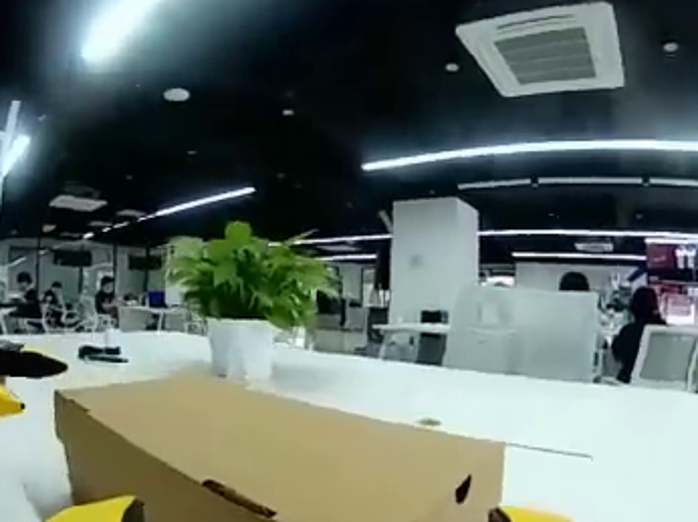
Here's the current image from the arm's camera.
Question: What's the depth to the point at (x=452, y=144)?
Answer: about 3.97 m

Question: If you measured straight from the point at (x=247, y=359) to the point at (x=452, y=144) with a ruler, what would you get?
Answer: about 3.61 m

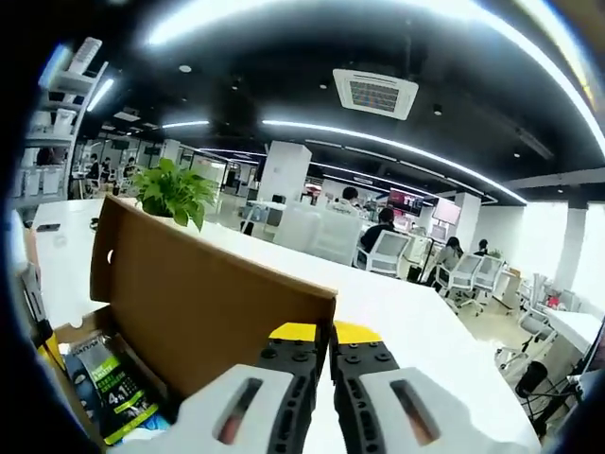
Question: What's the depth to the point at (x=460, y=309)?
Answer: about 2.67 m

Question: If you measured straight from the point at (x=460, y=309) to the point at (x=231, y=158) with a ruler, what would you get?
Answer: about 6.21 m

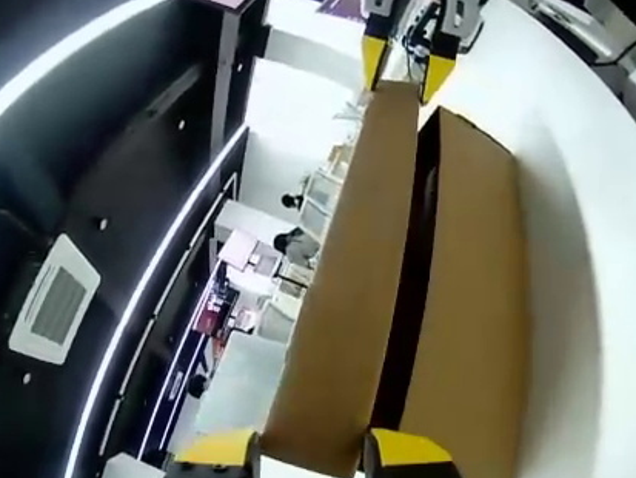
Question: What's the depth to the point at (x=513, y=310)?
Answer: about 0.18 m

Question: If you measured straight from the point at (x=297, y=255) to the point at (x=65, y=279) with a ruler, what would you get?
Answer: about 2.32 m

